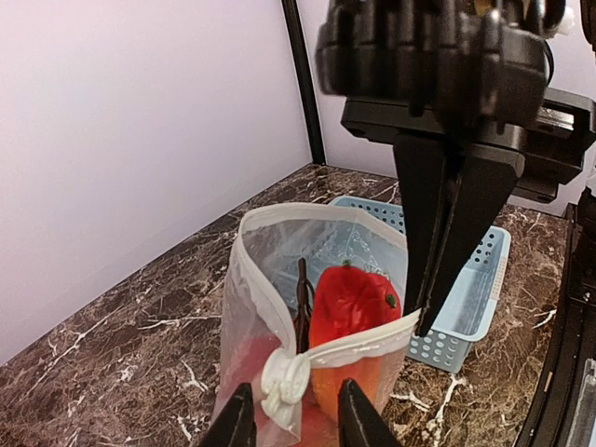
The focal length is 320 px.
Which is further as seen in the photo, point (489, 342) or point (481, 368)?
point (489, 342)

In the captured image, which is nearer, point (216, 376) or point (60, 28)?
point (216, 376)

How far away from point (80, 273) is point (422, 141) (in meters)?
0.680

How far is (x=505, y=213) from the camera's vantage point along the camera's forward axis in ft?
1.778

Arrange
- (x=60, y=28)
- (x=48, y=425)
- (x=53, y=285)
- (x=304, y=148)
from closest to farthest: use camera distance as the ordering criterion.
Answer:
(x=48, y=425) → (x=60, y=28) → (x=53, y=285) → (x=304, y=148)

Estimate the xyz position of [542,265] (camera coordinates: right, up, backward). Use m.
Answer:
(0.413, -0.067, -0.407)

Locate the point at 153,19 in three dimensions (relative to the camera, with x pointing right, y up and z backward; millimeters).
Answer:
(-294, 442, -543)

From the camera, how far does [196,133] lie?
2.276 feet

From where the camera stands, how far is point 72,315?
0.557 meters

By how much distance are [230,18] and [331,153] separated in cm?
49.8

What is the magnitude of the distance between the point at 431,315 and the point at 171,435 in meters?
0.356

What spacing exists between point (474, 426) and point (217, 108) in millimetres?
772

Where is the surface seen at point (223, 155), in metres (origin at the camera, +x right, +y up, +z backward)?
(-0.162, 0.170, -0.762)

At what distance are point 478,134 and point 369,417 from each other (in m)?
0.091

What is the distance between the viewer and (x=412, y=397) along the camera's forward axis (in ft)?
1.003

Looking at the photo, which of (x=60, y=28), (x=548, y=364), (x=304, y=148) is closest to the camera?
(x=548, y=364)

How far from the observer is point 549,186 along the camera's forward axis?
0.360ft

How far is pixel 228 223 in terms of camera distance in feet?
2.370

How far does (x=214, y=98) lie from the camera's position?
2.316 ft

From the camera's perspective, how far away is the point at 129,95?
0.561 m

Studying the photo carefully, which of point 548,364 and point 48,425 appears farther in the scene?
point 48,425

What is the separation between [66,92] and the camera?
468 mm

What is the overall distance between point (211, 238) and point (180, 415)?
406mm
